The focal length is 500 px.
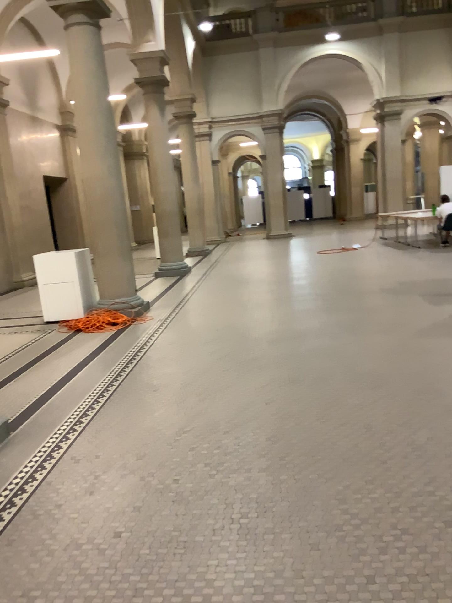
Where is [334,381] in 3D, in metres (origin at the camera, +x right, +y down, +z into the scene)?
(0.86, 0.68, 3.94)

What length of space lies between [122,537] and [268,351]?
108 inches

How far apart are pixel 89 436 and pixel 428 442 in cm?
214

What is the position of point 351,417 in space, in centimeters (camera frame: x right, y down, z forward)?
(83, 81, 331)

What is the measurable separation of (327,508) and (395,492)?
0.36 metres

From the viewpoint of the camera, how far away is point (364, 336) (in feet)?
16.4

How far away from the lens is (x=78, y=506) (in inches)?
101

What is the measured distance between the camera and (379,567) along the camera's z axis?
6.50 ft

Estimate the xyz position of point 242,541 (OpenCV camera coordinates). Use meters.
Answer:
(0.08, 1.09, 2.20)

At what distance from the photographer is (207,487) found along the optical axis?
8.66 feet

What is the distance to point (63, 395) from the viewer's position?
4.14 m

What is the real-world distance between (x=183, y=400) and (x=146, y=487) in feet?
3.85

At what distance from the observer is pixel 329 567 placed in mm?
2004

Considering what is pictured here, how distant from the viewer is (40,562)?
2.19m

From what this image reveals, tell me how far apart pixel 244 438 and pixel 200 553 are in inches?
40.9

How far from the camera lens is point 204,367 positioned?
4.54m

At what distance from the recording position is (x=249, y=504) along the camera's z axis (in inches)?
97.0
